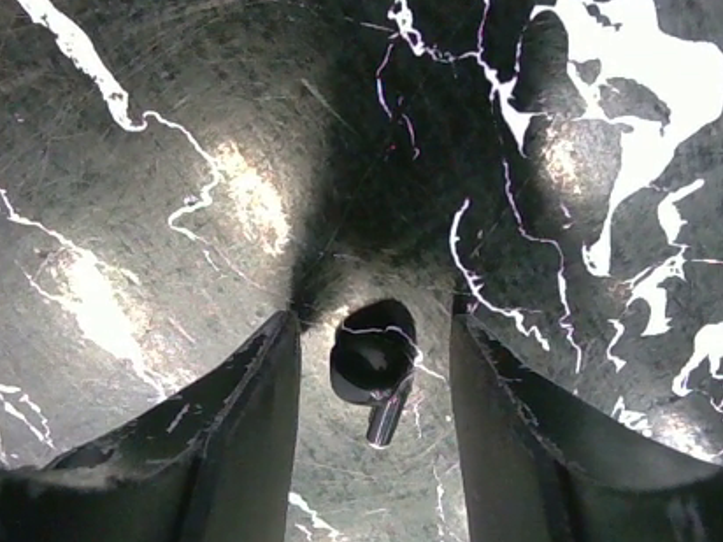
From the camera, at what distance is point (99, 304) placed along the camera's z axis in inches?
6.20

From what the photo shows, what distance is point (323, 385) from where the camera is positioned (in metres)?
0.163

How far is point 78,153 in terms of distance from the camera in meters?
0.141

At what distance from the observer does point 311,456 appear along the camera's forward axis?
173 millimetres

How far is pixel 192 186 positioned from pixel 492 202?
2.41 inches

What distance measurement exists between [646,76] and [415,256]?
0.186 ft

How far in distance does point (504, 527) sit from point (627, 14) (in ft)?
0.291

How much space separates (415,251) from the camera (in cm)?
14.4

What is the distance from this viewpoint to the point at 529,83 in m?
0.125

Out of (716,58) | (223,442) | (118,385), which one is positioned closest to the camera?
(223,442)

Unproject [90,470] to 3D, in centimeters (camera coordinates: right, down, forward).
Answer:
(-2.8, 2.0, 7.2)

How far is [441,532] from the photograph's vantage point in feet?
0.595

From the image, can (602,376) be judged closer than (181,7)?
No

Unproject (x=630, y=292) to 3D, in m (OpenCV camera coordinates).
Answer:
(0.057, 0.004, 0.144)

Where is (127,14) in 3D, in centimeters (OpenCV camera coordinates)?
(-4.4, -4.8, 12.6)

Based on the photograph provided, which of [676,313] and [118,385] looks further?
[118,385]

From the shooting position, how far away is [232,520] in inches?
3.37

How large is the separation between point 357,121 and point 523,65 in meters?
0.033

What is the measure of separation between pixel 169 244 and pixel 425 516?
0.095 metres

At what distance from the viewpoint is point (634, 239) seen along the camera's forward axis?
138 mm

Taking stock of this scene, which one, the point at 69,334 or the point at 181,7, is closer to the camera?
the point at 181,7

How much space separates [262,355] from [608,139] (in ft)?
0.249

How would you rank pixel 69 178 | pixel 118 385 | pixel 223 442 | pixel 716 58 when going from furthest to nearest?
pixel 118 385
pixel 69 178
pixel 716 58
pixel 223 442
